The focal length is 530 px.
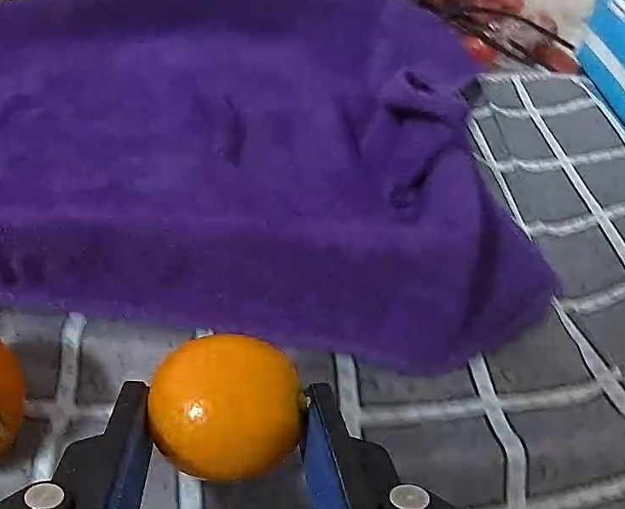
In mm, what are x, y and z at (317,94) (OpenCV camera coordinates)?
(4, -76, 246)

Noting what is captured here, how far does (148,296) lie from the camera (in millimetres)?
150

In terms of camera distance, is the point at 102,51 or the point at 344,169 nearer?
the point at 344,169

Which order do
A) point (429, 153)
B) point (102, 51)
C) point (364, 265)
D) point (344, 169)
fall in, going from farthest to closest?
point (102, 51) > point (344, 169) > point (429, 153) > point (364, 265)

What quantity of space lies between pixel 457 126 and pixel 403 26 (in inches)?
4.28

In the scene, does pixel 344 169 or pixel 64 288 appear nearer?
pixel 64 288

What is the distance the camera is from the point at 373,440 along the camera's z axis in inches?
5.32

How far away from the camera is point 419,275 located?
5.76 inches

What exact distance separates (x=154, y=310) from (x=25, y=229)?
0.046 meters

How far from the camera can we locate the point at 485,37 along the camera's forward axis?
0.953 ft

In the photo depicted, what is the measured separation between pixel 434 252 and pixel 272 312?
0.049 m

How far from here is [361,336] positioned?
15.3 cm

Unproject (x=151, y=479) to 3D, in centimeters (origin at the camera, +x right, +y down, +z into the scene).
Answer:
(-4.1, 5.9, 12.5)

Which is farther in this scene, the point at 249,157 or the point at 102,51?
the point at 102,51

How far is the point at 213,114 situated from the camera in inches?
9.11

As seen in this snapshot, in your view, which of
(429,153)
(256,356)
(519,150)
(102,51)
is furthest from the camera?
(102,51)

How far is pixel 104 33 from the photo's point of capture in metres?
0.277

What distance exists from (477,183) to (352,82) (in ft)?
0.357

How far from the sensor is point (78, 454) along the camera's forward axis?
0.261ft

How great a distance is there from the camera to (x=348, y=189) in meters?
0.200

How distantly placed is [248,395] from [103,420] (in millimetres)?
61

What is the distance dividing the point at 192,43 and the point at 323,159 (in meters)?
0.125

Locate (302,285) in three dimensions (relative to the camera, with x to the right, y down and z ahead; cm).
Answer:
(-0.3, 0.9, 14.8)
